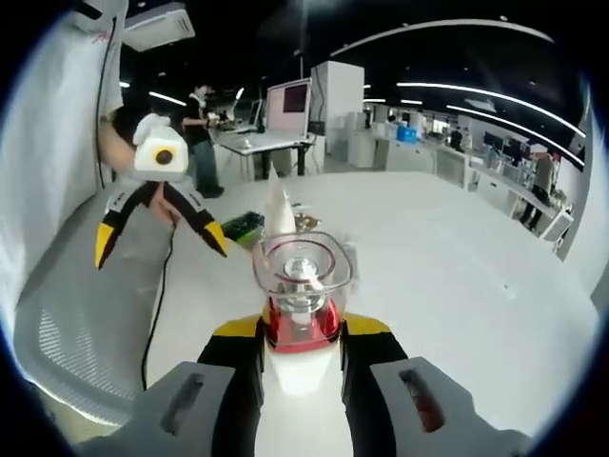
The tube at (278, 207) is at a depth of 9.6 cm.
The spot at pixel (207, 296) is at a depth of 25.5 cm.
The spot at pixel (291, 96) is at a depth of 68.4 cm.
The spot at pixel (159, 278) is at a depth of 27.5 cm.
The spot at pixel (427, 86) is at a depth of 324.8 cm.
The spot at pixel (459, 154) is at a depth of 132.6 cm.
